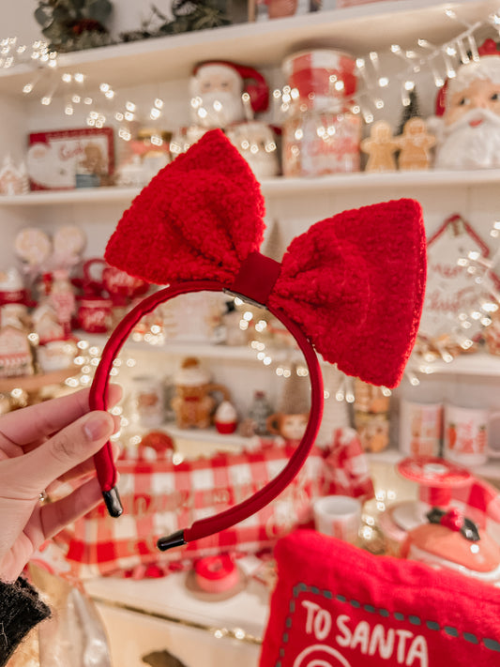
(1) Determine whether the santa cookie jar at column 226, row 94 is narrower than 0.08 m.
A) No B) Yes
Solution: A
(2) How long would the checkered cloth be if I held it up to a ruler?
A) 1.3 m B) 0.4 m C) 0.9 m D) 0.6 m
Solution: D
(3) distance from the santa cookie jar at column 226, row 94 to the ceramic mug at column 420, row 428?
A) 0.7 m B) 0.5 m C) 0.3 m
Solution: A
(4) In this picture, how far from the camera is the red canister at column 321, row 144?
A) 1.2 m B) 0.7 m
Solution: A
